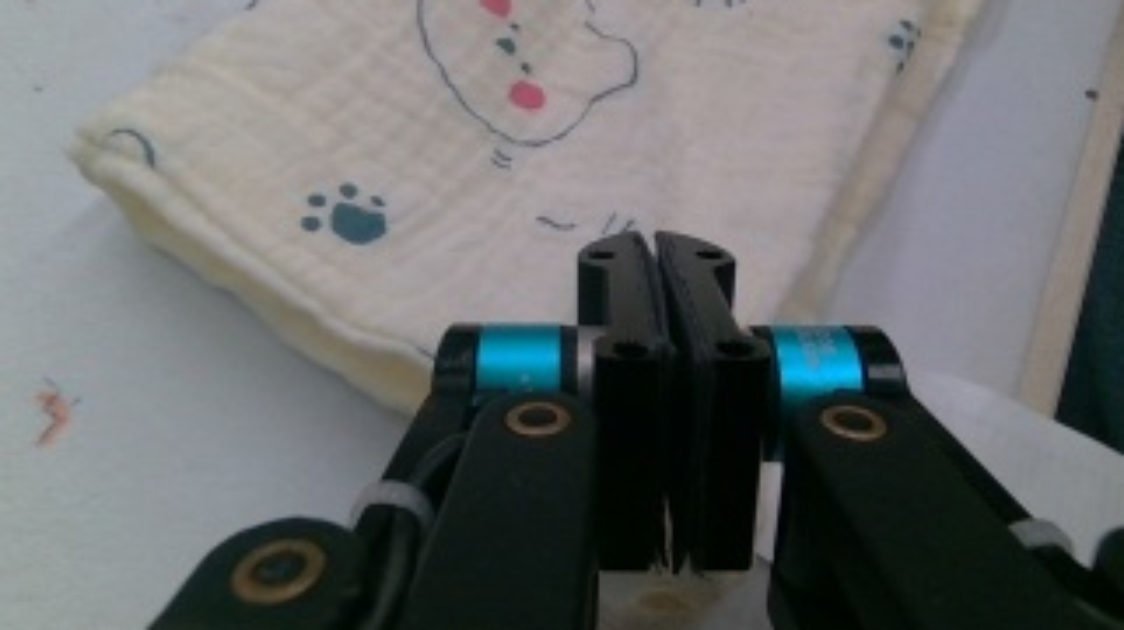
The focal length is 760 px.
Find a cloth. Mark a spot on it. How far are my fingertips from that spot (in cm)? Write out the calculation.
Where the fingertips would meet: at (639, 312), depth ≈ 11.4 cm
Cloth: at (621, 40), depth ≈ 18.1 cm
Ahead = object depth - fingertip depth = 18.1 - 11.4 = 6.7 cm
Right of the fingertips ≈ 0.2 cm
Down from the fingertips ≈ -6.1 cm
Distance = √(ahead² + right² + down²) = √(6.7² + 0.2² + (-6.1)²) = 9.1 cm
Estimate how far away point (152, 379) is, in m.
0.139
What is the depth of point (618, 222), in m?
0.146
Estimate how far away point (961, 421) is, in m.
0.121
